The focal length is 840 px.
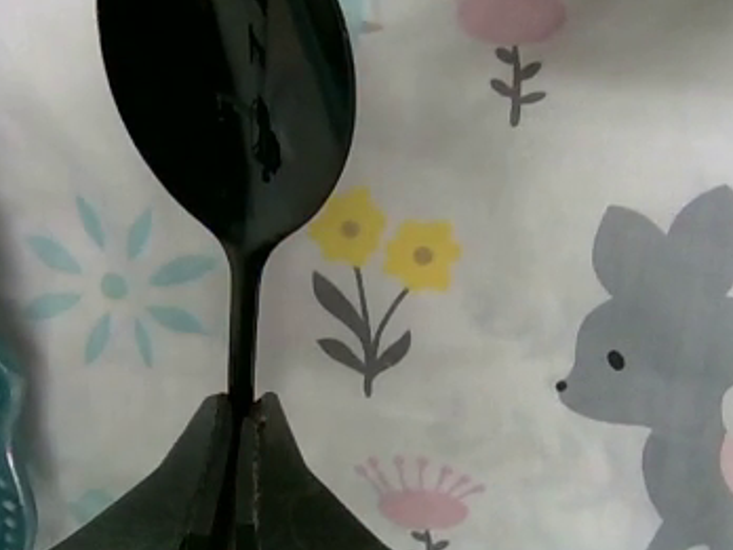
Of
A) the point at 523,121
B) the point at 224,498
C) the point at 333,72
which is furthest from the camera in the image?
the point at 523,121

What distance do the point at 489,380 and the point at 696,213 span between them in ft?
0.15

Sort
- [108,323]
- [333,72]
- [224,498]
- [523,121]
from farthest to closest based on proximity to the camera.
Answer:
[108,323] → [523,121] → [333,72] → [224,498]

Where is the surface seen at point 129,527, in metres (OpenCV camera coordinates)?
(-0.025, 0.027, 0.084)

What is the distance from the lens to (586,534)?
0.558 feet

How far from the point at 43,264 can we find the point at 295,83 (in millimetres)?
80

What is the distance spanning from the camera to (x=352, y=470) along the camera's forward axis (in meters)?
0.17

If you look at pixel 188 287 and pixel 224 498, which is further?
pixel 188 287

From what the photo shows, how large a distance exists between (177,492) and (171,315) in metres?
0.08

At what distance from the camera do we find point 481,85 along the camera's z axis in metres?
0.15

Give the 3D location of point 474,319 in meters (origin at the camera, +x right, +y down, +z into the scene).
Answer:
(0.020, 0.008, 0.160)

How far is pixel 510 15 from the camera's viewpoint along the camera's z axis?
0.470ft

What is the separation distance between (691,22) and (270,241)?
0.250 feet

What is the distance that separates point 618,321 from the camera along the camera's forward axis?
0.513 feet

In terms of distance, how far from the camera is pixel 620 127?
146 millimetres

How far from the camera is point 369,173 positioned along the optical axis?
15.4cm

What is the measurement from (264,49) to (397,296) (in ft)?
0.20

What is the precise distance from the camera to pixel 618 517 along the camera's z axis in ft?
0.55

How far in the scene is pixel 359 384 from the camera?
0.548 ft

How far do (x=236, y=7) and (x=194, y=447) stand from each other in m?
0.06

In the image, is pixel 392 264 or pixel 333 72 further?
pixel 392 264

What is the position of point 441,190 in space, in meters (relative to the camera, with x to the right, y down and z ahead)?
(0.013, -0.015, 0.154)
